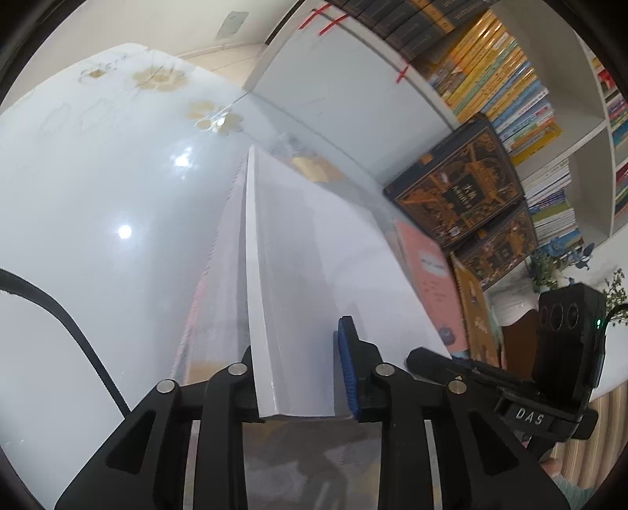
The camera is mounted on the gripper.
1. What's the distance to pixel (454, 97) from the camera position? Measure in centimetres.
about 28.6 centimetres
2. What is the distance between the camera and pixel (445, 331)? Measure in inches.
about 11.9 inches
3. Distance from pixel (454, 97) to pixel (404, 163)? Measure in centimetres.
about 16.1 centimetres
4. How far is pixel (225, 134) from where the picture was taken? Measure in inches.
about 8.9 inches
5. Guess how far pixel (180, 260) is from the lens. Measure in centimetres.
about 14.4 centimetres
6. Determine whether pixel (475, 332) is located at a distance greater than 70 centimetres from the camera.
no
